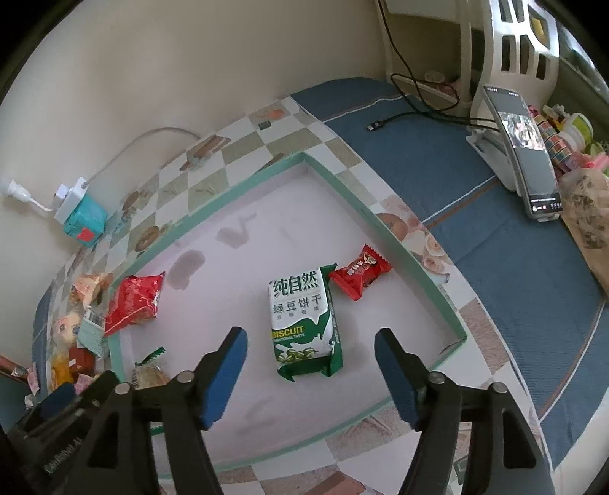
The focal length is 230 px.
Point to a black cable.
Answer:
(415,110)

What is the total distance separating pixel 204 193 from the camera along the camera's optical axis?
0.286 metres

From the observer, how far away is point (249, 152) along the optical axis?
0.304 m

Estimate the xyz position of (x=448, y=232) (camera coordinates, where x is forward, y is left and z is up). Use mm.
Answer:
(181, -125, 32)

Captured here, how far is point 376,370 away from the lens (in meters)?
0.148

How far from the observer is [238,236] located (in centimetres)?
23.1

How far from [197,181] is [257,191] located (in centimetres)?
13.9

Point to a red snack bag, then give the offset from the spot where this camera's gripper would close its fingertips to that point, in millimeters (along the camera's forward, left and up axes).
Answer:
(133, 301), offset (48, 169, 5)

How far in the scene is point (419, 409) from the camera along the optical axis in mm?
60

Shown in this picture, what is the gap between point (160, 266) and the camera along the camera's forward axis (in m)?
0.240

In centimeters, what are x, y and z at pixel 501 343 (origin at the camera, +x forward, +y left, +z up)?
(13.0, -15.1, -5.9)

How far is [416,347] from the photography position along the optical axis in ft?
0.483

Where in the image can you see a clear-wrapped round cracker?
[150, 375]

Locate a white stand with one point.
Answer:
(498, 157)

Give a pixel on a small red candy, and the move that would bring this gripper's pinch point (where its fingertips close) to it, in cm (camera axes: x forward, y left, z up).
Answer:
(360, 272), offset (3.6, -3.6, 3.3)

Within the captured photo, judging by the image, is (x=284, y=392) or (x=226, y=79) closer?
(x=284, y=392)

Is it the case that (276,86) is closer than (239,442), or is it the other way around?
(239,442)

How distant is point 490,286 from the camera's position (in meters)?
0.152

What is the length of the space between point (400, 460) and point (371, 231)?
182 millimetres

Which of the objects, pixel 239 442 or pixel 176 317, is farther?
pixel 176 317

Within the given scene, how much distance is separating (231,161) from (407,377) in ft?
1.116

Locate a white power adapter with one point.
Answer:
(70, 201)

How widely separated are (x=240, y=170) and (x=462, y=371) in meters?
0.329
